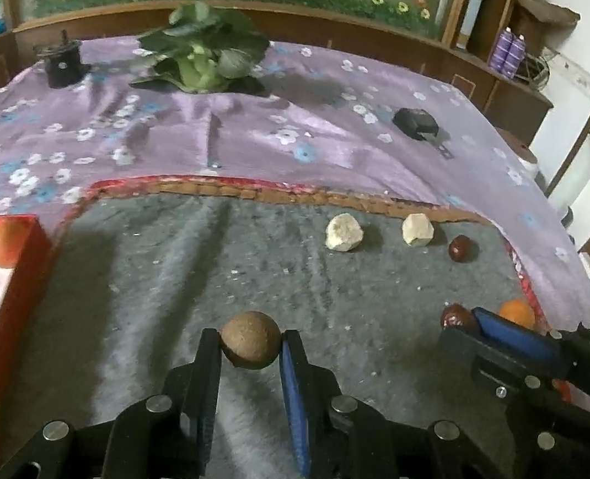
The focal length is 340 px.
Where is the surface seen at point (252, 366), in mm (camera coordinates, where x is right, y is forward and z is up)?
(-14, 109, -43)

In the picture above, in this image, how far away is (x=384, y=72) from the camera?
1.876 feet

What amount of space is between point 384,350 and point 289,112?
284mm

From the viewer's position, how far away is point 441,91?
1.872 feet

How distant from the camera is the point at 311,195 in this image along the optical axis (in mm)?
273

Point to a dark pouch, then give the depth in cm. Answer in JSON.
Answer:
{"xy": [416, 121], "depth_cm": 39.7}

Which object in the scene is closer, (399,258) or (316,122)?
(399,258)

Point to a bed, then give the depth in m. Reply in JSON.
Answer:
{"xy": [198, 143], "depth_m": 0.310}

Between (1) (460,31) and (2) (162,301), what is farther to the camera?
(1) (460,31)

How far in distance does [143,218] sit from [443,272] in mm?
232

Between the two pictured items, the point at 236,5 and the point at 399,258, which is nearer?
the point at 399,258

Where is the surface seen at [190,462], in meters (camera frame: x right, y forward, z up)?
(-0.022, 0.061, -0.049)

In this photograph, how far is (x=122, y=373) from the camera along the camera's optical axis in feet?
0.501

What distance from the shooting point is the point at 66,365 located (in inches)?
5.75

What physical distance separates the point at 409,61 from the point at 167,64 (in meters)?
1.221

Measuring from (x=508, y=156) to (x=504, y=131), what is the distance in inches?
44.02

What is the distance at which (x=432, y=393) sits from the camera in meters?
0.184

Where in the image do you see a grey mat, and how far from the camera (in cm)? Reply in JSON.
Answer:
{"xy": [154, 297], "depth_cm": 18.8}

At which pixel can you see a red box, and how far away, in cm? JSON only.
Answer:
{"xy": [24, 281], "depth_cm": 15.6}

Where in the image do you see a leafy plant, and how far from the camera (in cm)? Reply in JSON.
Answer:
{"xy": [203, 49], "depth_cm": 34.2}

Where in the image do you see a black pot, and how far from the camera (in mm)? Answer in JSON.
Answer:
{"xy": [63, 60], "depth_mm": 355}

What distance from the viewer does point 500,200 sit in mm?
359

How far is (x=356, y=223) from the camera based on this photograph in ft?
0.806
